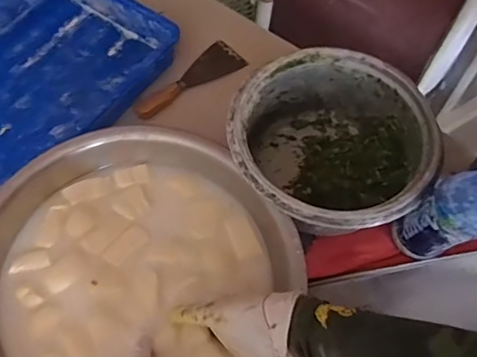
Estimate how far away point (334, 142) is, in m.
0.595
